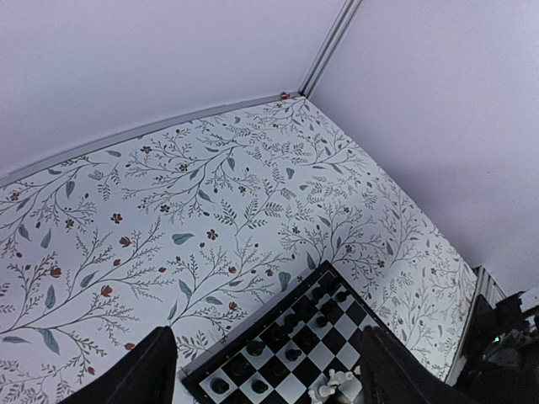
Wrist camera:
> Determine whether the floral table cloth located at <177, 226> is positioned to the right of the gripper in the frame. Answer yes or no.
No.
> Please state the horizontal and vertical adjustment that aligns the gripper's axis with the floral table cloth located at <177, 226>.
You'd move 130 millimetres to the left and 122 millimetres down.
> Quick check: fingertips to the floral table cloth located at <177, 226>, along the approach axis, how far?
280 millimetres along the approach axis.
